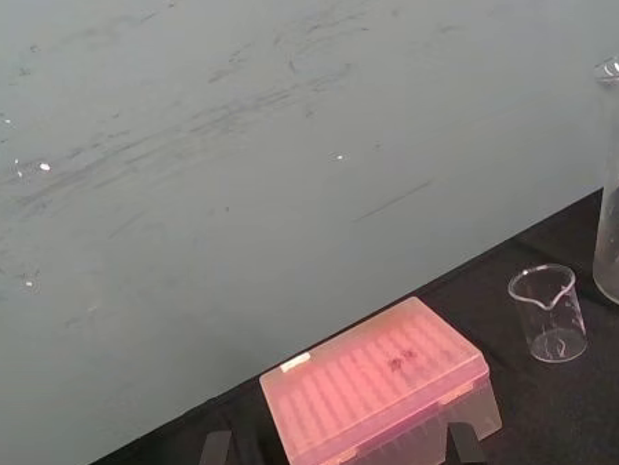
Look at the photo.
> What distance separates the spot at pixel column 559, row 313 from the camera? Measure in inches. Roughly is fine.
~12in
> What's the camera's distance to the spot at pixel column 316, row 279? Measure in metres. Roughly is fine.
~0.69m
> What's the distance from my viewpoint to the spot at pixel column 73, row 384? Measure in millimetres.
~642mm
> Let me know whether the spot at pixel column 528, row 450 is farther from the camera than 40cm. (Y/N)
N
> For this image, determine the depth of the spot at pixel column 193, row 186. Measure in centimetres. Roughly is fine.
~62cm
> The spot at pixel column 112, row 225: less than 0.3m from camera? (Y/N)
N
